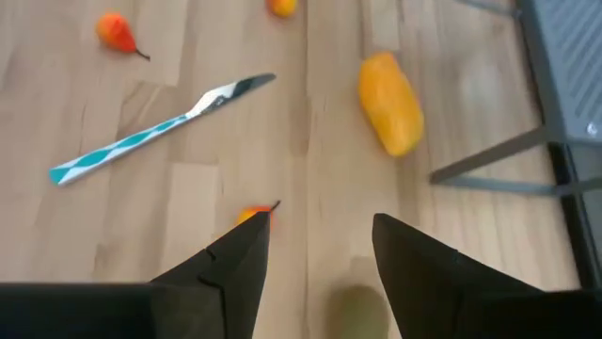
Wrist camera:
**How wide is the oblong yellow-orange fruit at pixel (388, 97) from the gripper's point of view? Answer in a sentence.**
The oblong yellow-orange fruit at pixel (388, 97) is approximately 5.5 cm in width.

**Out of the oblong yellow-orange fruit at pixel (388, 97) and the knife at pixel (70, 170), which is closer in? Answer in a sentence.**
Out of the oblong yellow-orange fruit at pixel (388, 97) and the knife at pixel (70, 170), closest to the camera is the knife.

**From the image, estimate how long the oblong yellow-orange fruit at pixel (388, 97) really is. Answer in a sentence.**
At full length, the oblong yellow-orange fruit at pixel (388, 97) measures close to 11.1 cm.

